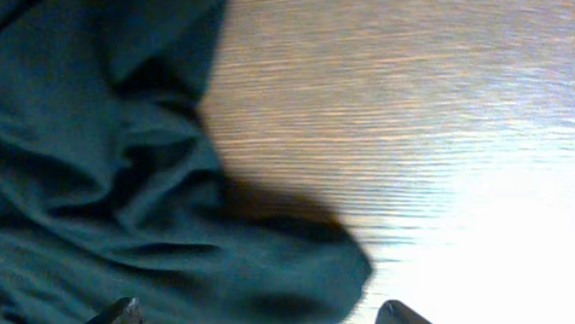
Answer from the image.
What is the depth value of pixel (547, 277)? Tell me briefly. 7.8 inches.
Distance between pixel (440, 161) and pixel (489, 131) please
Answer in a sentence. It's about 1.0 inches.
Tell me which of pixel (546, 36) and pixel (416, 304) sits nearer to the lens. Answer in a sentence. The closer one is pixel (546, 36).
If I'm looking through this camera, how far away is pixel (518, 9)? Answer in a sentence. I'd say 6.8 inches.
